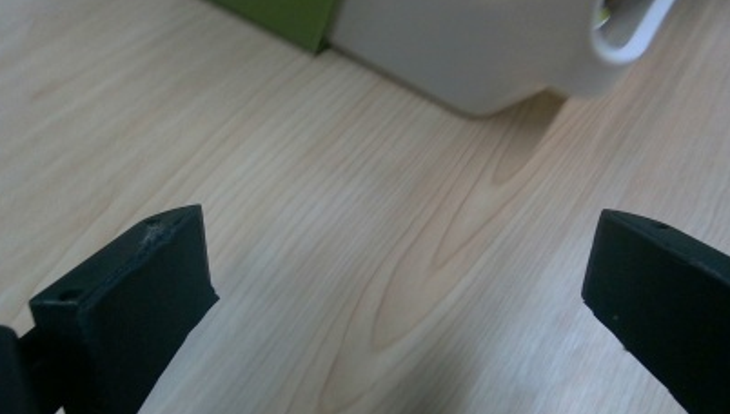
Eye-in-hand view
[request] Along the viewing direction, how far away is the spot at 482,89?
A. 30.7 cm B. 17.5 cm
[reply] B
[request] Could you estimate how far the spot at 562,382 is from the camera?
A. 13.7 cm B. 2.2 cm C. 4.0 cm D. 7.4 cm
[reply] A
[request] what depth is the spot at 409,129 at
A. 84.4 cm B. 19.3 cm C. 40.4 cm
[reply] B
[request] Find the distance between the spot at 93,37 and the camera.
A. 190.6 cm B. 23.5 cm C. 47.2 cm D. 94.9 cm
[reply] B
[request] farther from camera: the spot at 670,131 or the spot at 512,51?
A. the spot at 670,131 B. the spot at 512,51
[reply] A
